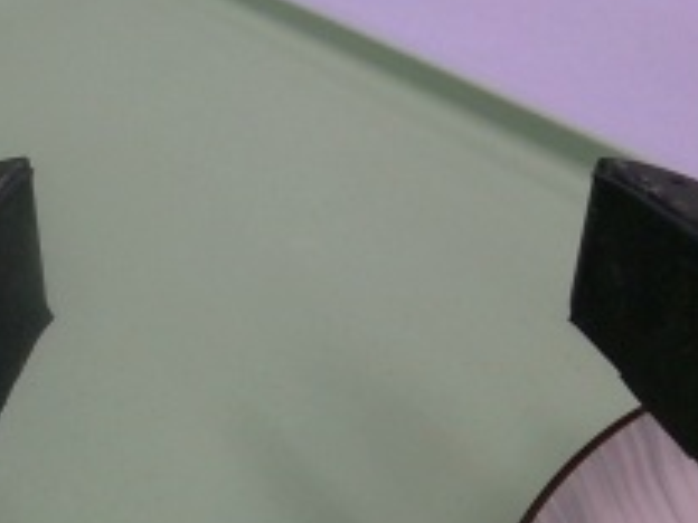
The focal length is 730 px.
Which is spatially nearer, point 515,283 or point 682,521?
point 682,521

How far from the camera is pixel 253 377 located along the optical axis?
0.205 meters

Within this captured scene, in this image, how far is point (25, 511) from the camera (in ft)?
0.608

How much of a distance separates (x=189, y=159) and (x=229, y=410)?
108 millimetres

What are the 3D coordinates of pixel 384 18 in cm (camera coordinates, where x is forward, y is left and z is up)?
(32.1, -1.5, 10.8)

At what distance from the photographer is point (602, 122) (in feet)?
0.873

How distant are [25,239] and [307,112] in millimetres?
193

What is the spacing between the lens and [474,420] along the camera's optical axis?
19.1 centimetres

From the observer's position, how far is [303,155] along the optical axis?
0.262 metres

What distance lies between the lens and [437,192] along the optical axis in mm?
245

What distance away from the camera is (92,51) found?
32.1cm

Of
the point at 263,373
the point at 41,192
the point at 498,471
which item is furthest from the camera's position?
the point at 41,192

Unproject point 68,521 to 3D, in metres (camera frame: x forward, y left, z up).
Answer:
(0.183, 0.072, -0.067)

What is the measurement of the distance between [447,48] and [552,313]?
0.454 ft

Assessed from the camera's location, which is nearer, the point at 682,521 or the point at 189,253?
the point at 682,521

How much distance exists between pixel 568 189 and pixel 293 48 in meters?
0.132

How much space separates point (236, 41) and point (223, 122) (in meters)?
0.055

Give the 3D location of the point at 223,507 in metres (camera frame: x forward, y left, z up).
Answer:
(0.182, 0.032, -0.061)

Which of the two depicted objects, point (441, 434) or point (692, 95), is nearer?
point (441, 434)

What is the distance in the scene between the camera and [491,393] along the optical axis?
0.196 metres

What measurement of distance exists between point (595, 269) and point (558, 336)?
0.105 metres

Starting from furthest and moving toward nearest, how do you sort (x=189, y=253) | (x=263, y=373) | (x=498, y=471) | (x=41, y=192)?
(x=41, y=192)
(x=189, y=253)
(x=263, y=373)
(x=498, y=471)

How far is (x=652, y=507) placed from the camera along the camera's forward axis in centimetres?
16.2
